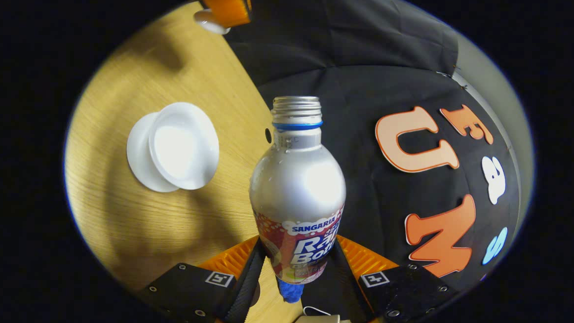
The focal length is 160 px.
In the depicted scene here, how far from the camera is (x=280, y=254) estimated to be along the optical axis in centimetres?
9.4

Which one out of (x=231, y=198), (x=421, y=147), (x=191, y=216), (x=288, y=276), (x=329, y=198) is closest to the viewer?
(x=329, y=198)

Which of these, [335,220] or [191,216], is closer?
[335,220]

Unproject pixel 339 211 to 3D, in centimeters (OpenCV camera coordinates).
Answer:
(3.1, 3.4, 8.6)

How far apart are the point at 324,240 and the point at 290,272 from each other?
2.09 inches

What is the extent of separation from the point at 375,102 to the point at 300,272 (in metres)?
0.688

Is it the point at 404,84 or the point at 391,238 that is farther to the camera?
the point at 404,84

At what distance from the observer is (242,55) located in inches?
19.76

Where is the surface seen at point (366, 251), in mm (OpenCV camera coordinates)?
(60, 78, 91)

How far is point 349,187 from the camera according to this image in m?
0.455

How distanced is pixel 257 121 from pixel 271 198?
44.5cm

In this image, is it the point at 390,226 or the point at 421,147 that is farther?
the point at 421,147

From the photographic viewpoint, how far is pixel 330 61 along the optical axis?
0.614 m

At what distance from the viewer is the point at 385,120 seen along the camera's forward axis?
496 mm

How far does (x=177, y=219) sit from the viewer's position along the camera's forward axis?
0.517 feet

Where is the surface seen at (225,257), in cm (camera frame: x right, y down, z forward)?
(-4.7, 8.0, 9.1)

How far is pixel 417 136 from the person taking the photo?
419 millimetres

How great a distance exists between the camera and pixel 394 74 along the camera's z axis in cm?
56.2

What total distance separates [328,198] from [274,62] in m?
0.755

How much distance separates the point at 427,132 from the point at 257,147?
61.2 cm

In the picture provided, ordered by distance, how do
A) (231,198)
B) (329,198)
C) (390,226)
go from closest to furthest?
(329,198), (231,198), (390,226)

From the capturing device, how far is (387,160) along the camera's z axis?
1.425ft

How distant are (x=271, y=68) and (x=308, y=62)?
177mm
